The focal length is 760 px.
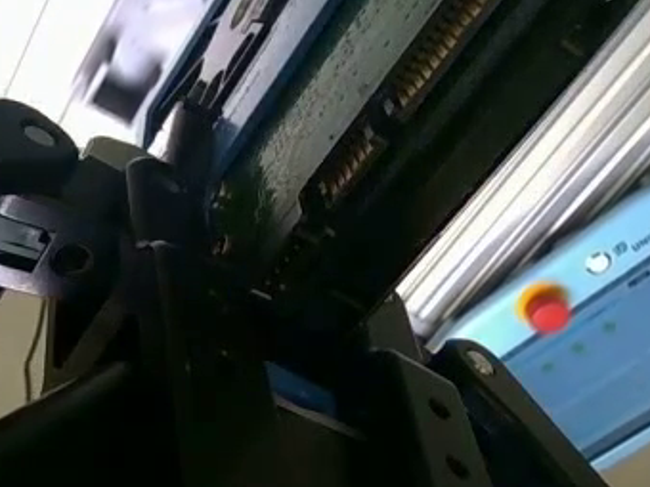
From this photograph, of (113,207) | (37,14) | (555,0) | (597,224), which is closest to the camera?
(555,0)

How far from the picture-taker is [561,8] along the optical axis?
0.095 m

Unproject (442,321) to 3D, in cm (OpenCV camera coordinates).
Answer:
(9.1, 6.1, 62.5)

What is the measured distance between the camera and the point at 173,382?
8.0 centimetres

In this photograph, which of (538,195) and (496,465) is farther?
(538,195)

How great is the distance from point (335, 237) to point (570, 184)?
492mm

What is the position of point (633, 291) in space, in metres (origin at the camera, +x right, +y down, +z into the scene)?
(0.223, 0.034, 0.594)

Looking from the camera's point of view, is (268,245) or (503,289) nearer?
(268,245)

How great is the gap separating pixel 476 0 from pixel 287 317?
0.051 meters

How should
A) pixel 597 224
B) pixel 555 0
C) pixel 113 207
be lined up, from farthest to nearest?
pixel 597 224, pixel 113 207, pixel 555 0

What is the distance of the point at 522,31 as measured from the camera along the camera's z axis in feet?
0.316

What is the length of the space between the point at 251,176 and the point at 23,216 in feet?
0.123

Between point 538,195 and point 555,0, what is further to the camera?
point 538,195

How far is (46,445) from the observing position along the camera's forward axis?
2.86 inches

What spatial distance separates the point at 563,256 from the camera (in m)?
0.562

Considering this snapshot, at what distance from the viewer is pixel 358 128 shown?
105 millimetres

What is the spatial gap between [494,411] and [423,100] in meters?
0.049

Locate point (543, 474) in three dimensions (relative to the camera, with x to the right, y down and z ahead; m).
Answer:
(0.030, 0.032, 0.111)

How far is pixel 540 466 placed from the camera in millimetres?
112

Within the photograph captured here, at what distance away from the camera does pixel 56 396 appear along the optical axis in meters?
0.080

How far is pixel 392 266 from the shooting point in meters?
0.112

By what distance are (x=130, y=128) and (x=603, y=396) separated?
429 millimetres

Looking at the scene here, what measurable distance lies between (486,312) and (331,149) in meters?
0.490
